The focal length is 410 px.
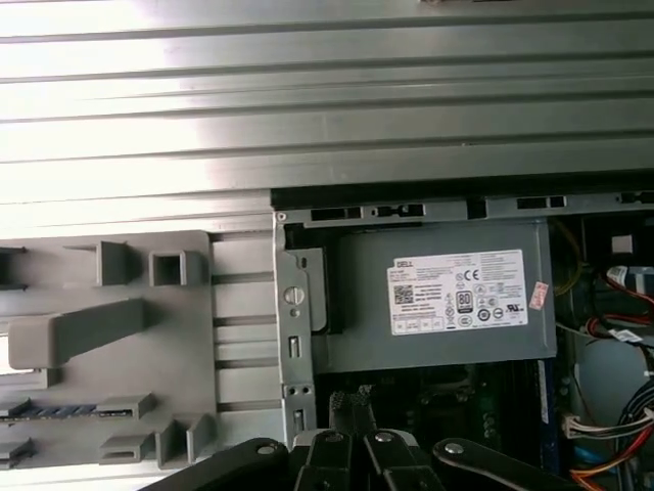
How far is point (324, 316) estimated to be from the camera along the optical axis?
0.213 metres

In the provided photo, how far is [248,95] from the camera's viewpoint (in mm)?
388

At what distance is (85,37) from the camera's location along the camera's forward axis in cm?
38.6

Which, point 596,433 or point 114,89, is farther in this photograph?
point 114,89

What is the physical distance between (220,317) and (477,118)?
31.2 centimetres

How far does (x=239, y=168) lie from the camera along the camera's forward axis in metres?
0.385

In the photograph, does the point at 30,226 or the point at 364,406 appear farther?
the point at 30,226

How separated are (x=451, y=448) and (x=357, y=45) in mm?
377

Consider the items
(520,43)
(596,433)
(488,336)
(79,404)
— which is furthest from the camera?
(520,43)

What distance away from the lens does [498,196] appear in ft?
0.717

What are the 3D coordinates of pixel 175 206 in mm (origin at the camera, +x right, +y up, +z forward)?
(-143, 43, 383)

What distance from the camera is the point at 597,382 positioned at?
0.381 meters

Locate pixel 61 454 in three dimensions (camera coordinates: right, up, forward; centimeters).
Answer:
(-24.2, -18.7, 36.7)

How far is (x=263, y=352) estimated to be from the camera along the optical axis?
0.380 metres

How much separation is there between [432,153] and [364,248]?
20.3 centimetres

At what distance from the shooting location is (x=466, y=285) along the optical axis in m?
0.227

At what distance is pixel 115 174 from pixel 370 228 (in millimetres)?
282

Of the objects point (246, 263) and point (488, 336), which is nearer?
point (488, 336)

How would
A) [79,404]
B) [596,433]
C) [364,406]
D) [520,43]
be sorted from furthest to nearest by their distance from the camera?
1. [520,43]
2. [79,404]
3. [596,433]
4. [364,406]

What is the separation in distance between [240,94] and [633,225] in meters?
0.332

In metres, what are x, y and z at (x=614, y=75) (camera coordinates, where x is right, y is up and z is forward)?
(0.284, 0.173, 0.394)

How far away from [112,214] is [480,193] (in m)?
0.330

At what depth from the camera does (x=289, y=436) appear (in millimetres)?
207
